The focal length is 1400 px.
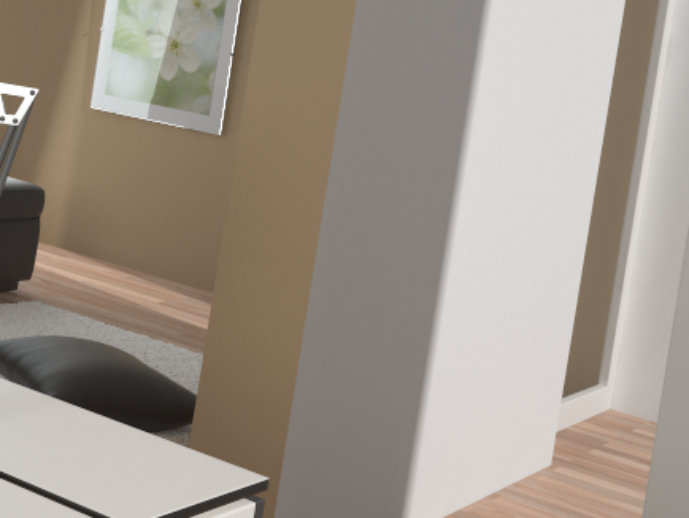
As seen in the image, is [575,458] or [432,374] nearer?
[432,374]

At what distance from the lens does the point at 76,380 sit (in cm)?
411

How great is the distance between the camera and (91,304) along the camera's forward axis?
6.03m

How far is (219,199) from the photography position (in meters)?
6.73

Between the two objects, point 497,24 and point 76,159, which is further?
point 76,159

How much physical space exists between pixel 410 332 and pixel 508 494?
988mm

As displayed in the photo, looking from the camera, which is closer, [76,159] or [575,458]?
[575,458]

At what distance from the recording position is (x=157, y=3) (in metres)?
6.80

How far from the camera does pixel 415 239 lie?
361 centimetres

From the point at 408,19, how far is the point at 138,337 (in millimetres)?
2466

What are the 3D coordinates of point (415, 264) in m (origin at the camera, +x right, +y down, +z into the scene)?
(0.18, 0.01, 3.64)

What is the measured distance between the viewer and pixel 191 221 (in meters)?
6.81

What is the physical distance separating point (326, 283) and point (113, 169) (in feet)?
13.0

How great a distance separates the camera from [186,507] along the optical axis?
67.9 inches

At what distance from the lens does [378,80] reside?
326cm

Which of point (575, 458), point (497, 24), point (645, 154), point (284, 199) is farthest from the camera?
point (645, 154)

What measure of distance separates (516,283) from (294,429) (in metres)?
1.26

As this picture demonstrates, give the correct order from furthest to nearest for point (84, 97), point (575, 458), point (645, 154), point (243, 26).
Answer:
point (84, 97), point (243, 26), point (645, 154), point (575, 458)

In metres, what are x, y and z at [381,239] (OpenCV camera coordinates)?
(0.09, -0.05, 3.45)

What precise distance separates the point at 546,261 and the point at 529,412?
0.49 metres

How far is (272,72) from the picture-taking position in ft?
10.5

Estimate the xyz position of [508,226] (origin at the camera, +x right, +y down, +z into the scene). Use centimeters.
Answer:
(47, -10, 416)

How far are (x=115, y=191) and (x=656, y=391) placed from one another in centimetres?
280
